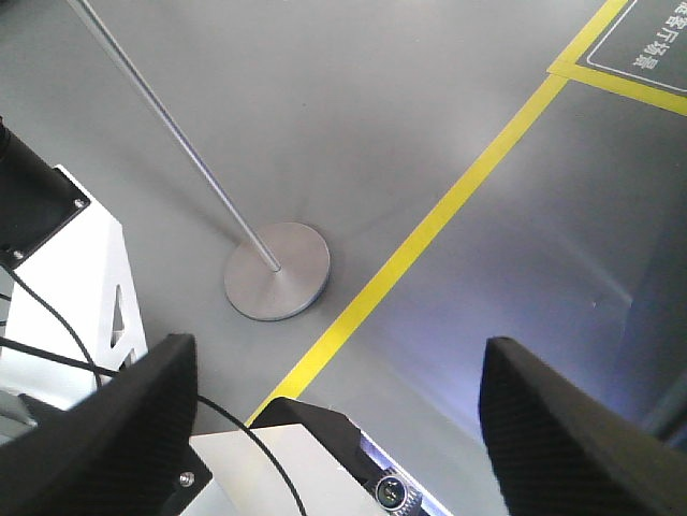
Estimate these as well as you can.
From the surface at (178, 464) to the surface at (501, 208) it is one hundred twenty-five centimetres.
From the surface at (614, 267) to the surface at (461, 96) it is sixty-seven centimetres.
From the surface at (420, 393) to the surface at (553, 141) it is seventy-two centimetres.
